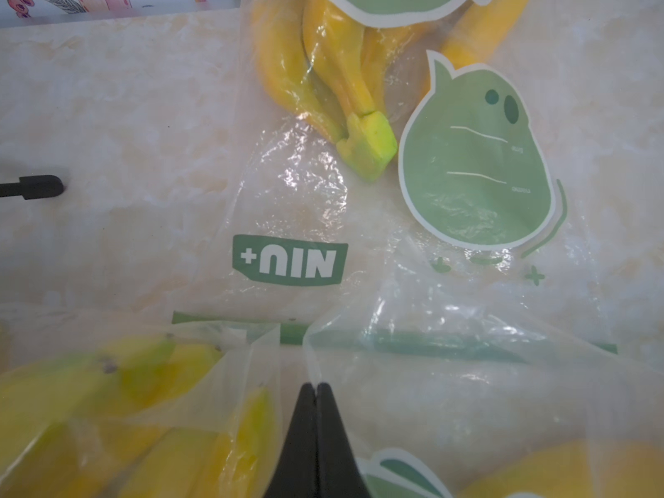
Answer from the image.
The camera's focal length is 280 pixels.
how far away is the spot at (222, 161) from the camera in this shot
about 201 millimeters
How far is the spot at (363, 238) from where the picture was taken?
about 189 millimeters
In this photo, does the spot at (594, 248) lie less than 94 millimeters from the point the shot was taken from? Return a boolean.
false
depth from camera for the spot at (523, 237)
about 181 millimeters
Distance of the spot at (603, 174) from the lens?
about 205 millimeters
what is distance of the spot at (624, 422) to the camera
about 169 millimeters
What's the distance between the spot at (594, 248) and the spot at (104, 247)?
about 327 millimeters
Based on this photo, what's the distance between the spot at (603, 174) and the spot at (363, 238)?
about 175 millimeters
